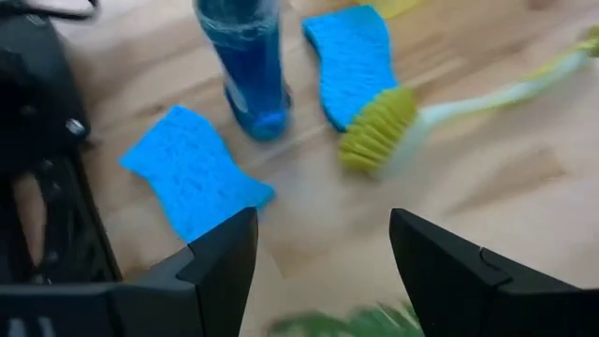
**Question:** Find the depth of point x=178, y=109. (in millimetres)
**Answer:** 241

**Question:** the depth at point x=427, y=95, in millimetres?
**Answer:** 270

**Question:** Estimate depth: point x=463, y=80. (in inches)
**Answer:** 10.8

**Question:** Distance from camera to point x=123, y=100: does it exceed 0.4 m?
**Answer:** no

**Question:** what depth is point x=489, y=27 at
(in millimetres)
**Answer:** 288

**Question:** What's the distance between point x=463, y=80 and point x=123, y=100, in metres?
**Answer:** 0.303

